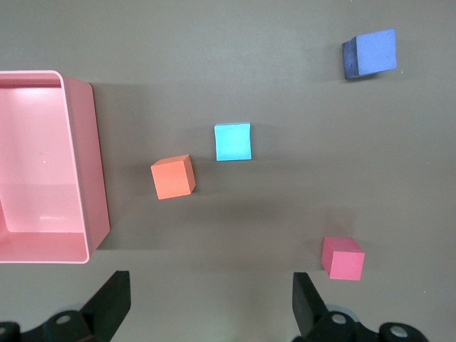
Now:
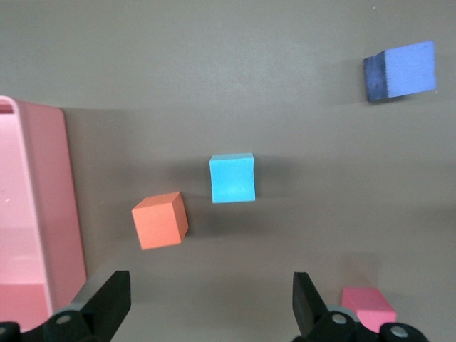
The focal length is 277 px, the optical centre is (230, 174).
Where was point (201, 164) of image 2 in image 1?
[207, 130]
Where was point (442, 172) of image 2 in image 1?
[407, 139]
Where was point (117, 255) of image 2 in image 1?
[135, 208]
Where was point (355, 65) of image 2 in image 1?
[335, 48]
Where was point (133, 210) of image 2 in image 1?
[152, 167]
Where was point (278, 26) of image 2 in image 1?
[272, 15]
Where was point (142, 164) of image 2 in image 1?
[158, 131]
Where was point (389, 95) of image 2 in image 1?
[359, 73]
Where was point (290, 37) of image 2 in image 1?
[281, 24]
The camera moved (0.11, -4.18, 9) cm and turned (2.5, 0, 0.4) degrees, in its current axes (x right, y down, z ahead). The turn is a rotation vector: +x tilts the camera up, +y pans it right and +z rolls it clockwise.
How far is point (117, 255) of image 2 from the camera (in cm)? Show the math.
In image 1: (135, 208)
Lens distortion: small
Without the rotation = (135, 208) rotated by (-2.5, 0, -0.4) degrees = (135, 221)
Disparity in y = 221 − 255 = -34 px
Pixels from centre = 221 − 174 = 47 px
Depth = (focal length × move down − pixels from centre × move ahead) ÷ disparity = (277 × (-4.18) − 47 × 9) ÷ (-34) = (-1157.86 − 423) ÷ (-34) = -1580.86 ÷ (-34) = 46.5 cm
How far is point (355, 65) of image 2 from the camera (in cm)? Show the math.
In image 1: (335, 48)
Lens distortion: small
Without the rotation = (335, 48) rotated by (-2.5, 0, -0.4) degrees = (332, 62)
Disparity in x = 332 − 355 = -23 px
Pixels from centre = 332 − 230 = 102 px
Depth = (focal length × move right − pixels from centre × move ahead) ÷ disparity = (277 × 0.11 − 102 × 9) ÷ (-23) = (30.47 − 918) ÷ (-23) = -887.53 ÷ (-23) = 38.6 cm
